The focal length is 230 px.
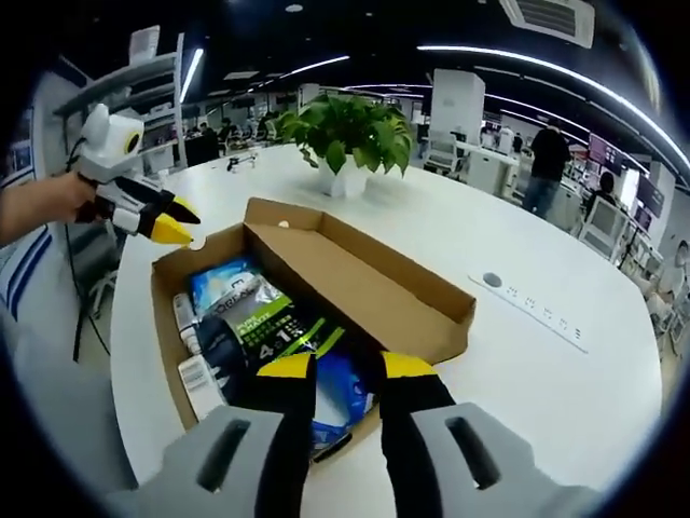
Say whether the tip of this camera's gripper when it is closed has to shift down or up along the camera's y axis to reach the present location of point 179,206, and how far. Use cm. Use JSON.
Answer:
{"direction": "up", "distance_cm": 11.5}

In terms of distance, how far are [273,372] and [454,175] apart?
3409mm

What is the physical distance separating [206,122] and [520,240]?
22.819ft

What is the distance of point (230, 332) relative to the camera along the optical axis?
20.0 centimetres

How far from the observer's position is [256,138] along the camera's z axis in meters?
4.988

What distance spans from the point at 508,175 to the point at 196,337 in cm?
343.3

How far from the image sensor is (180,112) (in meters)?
1.288

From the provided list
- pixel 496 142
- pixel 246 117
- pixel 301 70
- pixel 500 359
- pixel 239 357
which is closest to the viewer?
pixel 239 357

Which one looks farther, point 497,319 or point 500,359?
point 497,319

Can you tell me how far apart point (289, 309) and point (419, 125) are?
5808mm

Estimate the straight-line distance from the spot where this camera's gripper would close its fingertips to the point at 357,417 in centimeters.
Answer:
6.9

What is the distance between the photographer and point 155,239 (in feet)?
0.573

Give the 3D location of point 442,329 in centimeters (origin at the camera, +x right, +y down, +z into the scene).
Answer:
(10.5, 8.1, 22.2)

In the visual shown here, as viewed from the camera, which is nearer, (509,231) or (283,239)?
(283,239)

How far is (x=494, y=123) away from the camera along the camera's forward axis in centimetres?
420.5

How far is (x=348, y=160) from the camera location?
21.75 inches

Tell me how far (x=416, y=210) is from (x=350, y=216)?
0.181 metres

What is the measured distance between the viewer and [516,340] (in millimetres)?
239

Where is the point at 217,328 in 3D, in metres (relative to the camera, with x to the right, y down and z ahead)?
(-0.136, 0.078, 0.205)

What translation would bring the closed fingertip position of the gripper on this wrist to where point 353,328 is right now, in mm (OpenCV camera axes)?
(-5, 4, 49)

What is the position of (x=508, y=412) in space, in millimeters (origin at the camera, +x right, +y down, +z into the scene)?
(182, 177, 158)

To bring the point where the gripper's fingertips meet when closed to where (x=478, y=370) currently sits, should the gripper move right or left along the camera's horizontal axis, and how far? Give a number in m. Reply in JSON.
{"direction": "right", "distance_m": 0.146}

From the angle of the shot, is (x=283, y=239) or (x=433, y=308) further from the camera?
(x=283, y=239)

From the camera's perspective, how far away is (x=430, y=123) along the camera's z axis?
453.9 cm

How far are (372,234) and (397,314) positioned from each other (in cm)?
26.5

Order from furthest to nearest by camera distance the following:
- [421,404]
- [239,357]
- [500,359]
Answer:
1. [500,359]
2. [239,357]
3. [421,404]

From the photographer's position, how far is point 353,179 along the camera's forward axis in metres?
0.602
